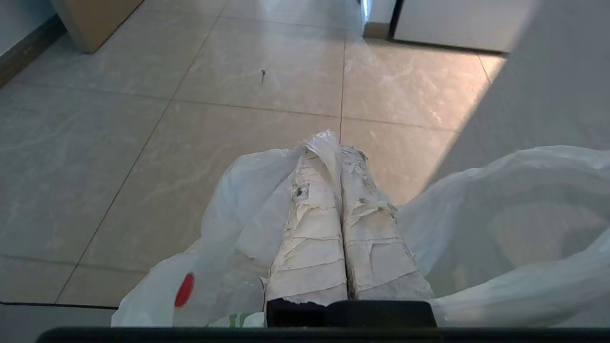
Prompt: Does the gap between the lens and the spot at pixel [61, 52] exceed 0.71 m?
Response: yep

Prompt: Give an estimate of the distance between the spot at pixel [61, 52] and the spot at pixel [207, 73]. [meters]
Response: ~0.61 m

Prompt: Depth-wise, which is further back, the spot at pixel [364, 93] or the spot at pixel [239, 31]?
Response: the spot at pixel [239, 31]

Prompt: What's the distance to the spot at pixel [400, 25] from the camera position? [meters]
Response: ~1.35 m

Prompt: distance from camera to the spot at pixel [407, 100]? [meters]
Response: ~1.17 m

